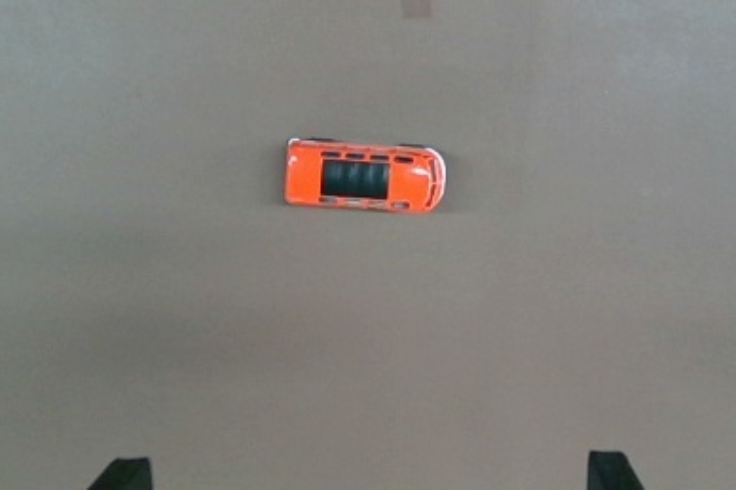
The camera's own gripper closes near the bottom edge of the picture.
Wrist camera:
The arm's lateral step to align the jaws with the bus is 3.5 centimetres left.
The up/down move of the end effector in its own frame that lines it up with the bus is 3.8 centimetres up.
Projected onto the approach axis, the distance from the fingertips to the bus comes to 38.8 centimetres.
